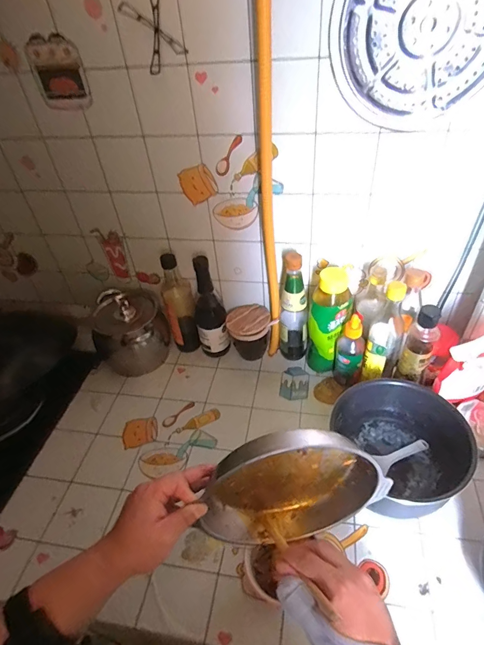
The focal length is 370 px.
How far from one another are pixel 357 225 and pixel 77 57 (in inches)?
21.00

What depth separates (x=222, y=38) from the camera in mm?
546

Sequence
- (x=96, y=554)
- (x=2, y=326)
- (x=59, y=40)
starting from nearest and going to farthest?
1. (x=96, y=554)
2. (x=59, y=40)
3. (x=2, y=326)

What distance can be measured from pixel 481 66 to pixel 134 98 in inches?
20.43

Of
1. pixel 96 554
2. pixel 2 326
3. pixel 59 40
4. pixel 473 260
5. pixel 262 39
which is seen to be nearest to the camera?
pixel 96 554

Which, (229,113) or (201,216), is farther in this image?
(201,216)

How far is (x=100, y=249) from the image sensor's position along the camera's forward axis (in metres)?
0.841

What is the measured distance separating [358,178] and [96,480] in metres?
0.703

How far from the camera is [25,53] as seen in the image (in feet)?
1.953

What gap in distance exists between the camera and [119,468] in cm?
68.2

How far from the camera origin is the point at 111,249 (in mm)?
833

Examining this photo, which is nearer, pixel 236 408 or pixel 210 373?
pixel 236 408

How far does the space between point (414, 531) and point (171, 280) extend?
2.100ft

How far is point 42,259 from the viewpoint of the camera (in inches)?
34.84

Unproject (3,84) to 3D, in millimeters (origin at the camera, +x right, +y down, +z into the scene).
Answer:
(-390, -391, 633)

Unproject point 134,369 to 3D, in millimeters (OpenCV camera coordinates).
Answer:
(-241, 106, 840)

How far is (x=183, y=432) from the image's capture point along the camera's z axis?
0.734 meters

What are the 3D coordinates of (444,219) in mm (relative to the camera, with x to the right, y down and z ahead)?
(360, -183, 653)

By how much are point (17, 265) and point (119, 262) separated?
270 mm

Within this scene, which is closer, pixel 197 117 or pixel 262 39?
pixel 262 39

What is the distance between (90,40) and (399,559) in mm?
908

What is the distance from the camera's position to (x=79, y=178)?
2.417ft

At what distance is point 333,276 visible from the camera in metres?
0.677
